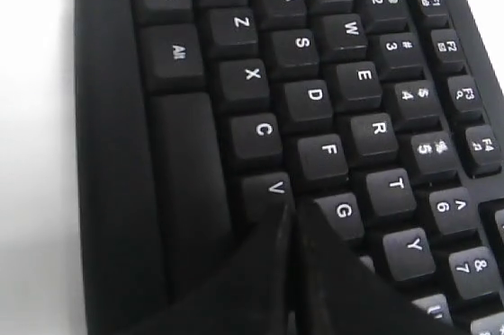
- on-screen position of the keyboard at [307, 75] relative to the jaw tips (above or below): above
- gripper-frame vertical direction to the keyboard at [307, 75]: up
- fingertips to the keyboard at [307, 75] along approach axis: 4.5 cm
